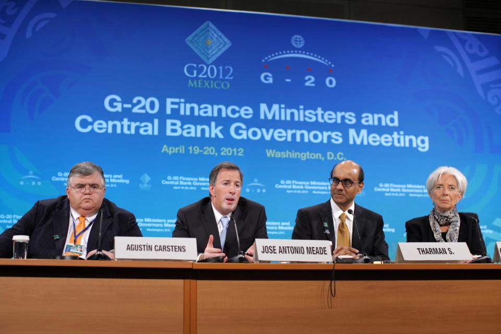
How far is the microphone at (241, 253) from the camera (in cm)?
222.5
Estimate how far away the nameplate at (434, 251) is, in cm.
231.6
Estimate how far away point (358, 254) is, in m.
2.363
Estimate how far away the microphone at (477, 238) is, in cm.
247.3
